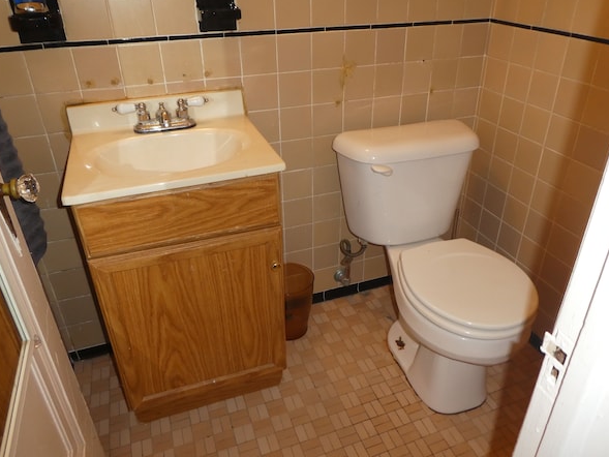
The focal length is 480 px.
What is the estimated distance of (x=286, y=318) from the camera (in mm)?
1776

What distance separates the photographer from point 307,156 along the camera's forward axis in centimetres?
169

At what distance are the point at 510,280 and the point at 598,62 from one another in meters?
0.66

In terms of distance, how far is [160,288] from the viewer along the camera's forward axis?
1.28 metres

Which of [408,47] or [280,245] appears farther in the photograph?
[408,47]

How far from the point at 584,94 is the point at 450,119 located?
469mm

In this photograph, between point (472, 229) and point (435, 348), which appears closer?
point (435, 348)

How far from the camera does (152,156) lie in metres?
1.43

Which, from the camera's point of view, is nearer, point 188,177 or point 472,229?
point 188,177

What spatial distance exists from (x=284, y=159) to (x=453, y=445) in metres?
1.05

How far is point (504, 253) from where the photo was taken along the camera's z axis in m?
1.83

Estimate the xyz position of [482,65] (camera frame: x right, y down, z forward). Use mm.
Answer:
(647, -592, 1737)

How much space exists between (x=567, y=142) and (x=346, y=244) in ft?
2.79

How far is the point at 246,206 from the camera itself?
1251 mm

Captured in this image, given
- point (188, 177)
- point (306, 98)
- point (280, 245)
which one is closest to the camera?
point (188, 177)

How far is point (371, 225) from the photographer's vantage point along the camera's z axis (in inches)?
65.4

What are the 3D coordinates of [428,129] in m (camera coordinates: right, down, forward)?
(0.42, -0.33, 1.61)

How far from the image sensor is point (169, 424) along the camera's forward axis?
155 cm

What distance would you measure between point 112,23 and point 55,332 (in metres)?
0.82

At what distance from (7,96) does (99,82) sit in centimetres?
23

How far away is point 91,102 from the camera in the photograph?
1396 mm

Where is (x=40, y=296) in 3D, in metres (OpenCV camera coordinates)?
(-0.57, 0.15, 1.06)

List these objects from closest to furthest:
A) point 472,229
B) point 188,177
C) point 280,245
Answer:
point 188,177 → point 280,245 → point 472,229
